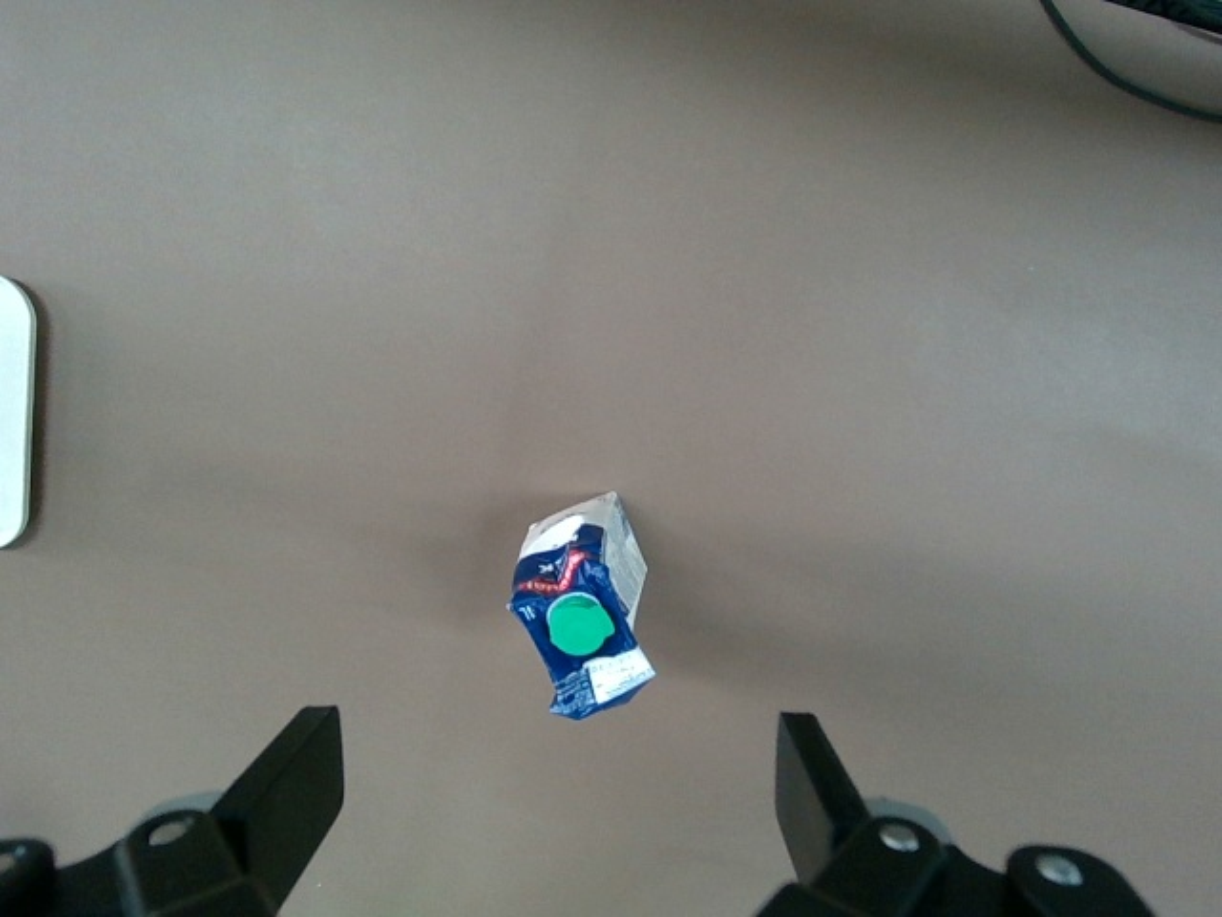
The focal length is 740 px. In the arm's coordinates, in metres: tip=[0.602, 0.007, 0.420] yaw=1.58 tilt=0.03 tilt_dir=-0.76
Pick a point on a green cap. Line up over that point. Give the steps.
Green cap: at (579, 621)
Spot straight below the gripper: (609, 462)
Error right in the image ~ -0.013 m
Error up in the image ~ -0.057 m
Image right, in the arm's axes = (cos(yaw), sin(yaw)) = (cos(1.58), sin(1.58)) = (-0.009, 1.000)
Image up, in the arm's axes = (-sin(yaw), cos(yaw)) = (-1.000, -0.009)
Move = error right * image right + error up * image up = -0.013 * (-0.009, 1.000) + (-0.057) * (-1.000, -0.009) = (0.057, -0.012) m
Target = tip + move = (0.602, 0.007) + (0.057, -0.012) = (0.659, -0.005) m
Distance to move = sqrt(0.057**2 + (-0.012)**2) = 0.058 m
Lined up before moving (within 0.02 m)? 0.058 >= 0.02, so no
